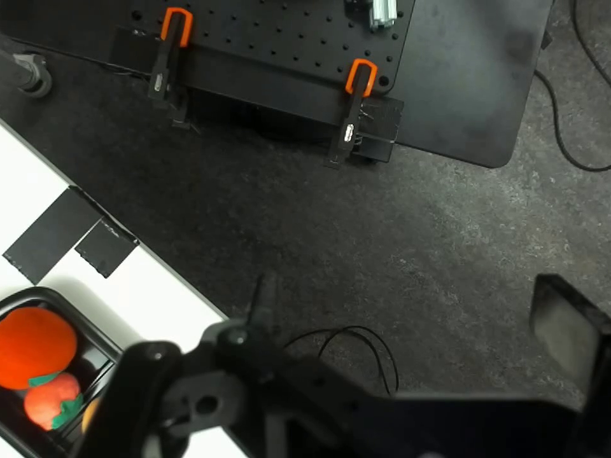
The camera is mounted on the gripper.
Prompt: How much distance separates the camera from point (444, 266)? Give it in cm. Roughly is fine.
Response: 134 centimeters.

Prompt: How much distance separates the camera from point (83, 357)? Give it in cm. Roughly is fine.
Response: 51 centimeters.

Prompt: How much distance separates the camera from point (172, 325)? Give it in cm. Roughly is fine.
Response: 53 centimeters.

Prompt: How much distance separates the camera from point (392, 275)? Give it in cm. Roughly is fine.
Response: 134 centimeters.

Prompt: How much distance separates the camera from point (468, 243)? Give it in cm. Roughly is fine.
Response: 134 centimeters.

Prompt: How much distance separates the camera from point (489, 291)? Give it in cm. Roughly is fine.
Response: 134 centimeters.

